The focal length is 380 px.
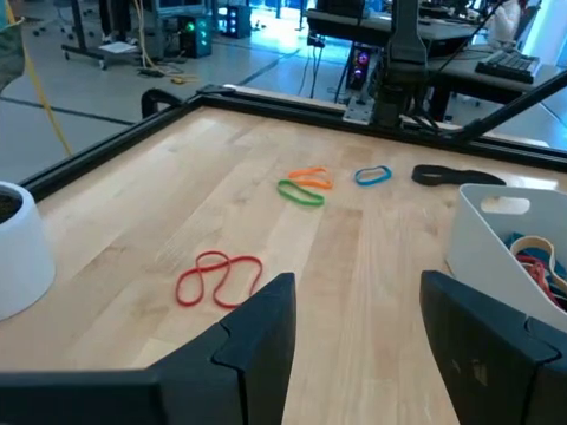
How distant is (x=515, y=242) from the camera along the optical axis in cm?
36.2

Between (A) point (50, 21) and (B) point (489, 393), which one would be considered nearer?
(B) point (489, 393)

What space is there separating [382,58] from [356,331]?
53.3 centimetres

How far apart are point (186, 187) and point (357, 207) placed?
215 millimetres

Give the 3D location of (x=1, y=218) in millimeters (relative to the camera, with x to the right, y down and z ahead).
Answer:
(-207, 5, 301)

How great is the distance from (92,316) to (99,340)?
0.026 meters

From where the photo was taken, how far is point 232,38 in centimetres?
531.3

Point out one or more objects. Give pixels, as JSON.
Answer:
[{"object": "orange band", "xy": [318, 183]}, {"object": "blue band", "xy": [372, 176]}]

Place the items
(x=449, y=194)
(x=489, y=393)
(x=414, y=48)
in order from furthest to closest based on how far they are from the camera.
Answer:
(x=414, y=48), (x=449, y=194), (x=489, y=393)

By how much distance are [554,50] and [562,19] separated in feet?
0.913

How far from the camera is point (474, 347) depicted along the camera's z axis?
72 mm

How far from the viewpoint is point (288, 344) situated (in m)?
0.091

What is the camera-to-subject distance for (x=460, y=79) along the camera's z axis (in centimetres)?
102.2

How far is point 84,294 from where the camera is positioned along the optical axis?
1.071 feet

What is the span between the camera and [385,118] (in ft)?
2.306

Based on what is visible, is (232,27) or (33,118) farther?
(232,27)

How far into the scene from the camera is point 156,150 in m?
0.573

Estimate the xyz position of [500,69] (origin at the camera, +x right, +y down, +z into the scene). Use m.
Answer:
(0.591, -0.392, 0.989)
